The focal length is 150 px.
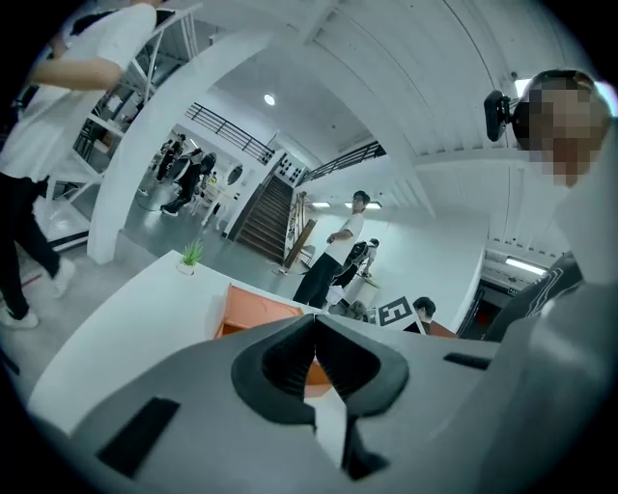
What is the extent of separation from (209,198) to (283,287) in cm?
224.2

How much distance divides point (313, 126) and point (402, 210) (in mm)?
5088

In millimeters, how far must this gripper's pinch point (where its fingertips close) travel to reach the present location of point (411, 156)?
2296

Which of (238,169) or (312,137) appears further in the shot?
(312,137)

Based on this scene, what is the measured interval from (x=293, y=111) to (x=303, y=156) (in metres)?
2.271

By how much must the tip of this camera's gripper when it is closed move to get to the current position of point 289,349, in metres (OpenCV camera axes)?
(-0.020, 0.008, -0.036)

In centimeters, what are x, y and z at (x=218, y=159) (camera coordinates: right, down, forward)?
(-372.6, -350.3, 486.8)

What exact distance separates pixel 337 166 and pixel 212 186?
3463 mm

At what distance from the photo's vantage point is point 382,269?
2.636 metres

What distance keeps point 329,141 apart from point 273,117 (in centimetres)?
274.8

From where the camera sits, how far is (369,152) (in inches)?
118.12

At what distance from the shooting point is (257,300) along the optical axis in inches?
14.55

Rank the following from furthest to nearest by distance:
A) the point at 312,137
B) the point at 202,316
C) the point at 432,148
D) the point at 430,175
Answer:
the point at 312,137, the point at 430,175, the point at 432,148, the point at 202,316

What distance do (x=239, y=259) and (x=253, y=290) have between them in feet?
6.172

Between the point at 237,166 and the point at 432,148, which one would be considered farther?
the point at 237,166

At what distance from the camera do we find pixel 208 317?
291 mm

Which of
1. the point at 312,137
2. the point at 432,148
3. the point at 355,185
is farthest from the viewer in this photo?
the point at 312,137

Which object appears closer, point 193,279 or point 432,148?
point 193,279

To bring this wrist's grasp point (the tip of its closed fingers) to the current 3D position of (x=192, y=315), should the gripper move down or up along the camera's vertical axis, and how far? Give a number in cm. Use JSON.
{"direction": "down", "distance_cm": 11.1}

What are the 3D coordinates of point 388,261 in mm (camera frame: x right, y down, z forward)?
(1520, 323, 2619)

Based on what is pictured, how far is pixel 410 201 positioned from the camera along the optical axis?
100.21 inches

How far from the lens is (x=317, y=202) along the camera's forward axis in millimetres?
4726

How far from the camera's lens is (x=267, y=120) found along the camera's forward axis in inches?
207.34

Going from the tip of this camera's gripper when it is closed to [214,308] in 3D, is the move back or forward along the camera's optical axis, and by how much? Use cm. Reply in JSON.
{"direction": "forward", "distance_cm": 22.6}

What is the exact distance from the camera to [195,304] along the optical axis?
0.300 metres

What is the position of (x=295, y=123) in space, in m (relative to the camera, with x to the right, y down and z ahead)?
(-0.609, -5.255, 5.151)

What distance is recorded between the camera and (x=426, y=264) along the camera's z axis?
2020 mm
